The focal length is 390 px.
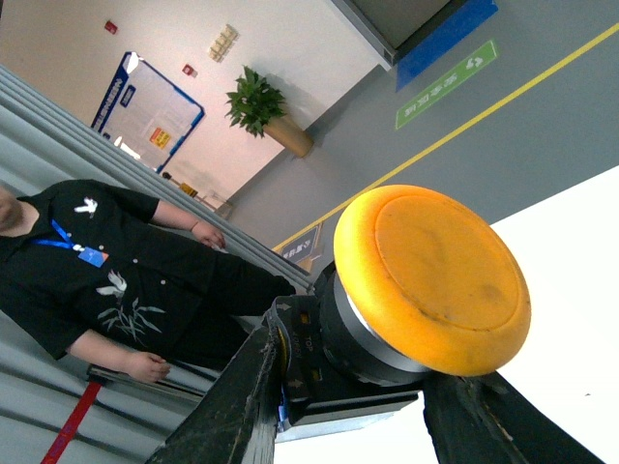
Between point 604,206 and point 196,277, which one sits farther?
point 196,277

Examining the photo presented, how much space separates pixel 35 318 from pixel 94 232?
0.957 feet

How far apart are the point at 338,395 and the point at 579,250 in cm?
43.1

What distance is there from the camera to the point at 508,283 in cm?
7.2

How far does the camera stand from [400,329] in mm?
63

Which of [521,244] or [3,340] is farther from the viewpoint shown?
[3,340]

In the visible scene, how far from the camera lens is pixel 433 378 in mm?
83

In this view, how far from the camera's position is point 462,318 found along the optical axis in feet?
0.210

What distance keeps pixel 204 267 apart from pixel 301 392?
1.314 metres

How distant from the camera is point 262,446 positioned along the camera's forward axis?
2.91 inches

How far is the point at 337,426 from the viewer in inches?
3.80

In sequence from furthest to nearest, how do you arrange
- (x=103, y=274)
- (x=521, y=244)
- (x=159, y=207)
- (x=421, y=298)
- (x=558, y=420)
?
(x=159, y=207)
(x=103, y=274)
(x=521, y=244)
(x=558, y=420)
(x=421, y=298)

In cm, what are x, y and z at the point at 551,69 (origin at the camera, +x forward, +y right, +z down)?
(180.0, 114.0, -79.2)

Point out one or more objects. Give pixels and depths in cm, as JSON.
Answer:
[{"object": "yellow button", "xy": [431, 275], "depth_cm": 6.7}, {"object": "white table", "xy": [580, 289], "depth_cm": 38.5}]

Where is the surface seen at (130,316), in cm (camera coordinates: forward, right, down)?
(119.6, -56.4, 25.0)

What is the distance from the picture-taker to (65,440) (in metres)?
1.304

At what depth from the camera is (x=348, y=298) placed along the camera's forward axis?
7.4cm

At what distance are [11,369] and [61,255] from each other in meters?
0.512
